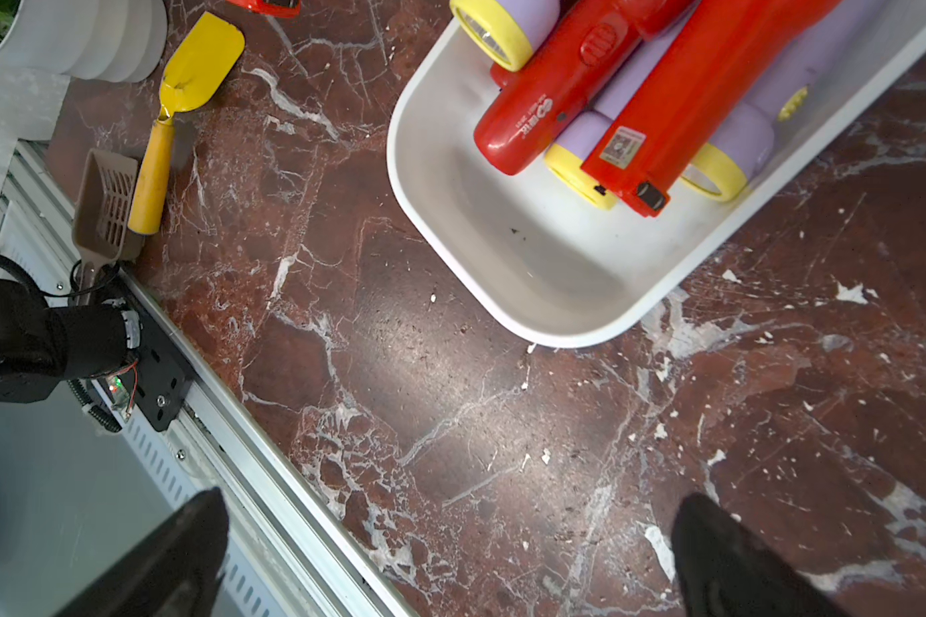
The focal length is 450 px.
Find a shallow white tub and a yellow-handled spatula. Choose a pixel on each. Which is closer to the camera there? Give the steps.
Shallow white tub: pixel (565, 269), depth ≈ 27.3 cm
Yellow-handled spatula: pixel (208, 51), depth ≈ 39.5 cm
Compare the depths: 27.3 < 39.5
Closer to the camera: shallow white tub
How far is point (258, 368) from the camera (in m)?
0.385
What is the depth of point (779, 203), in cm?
23.1
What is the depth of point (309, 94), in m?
0.366
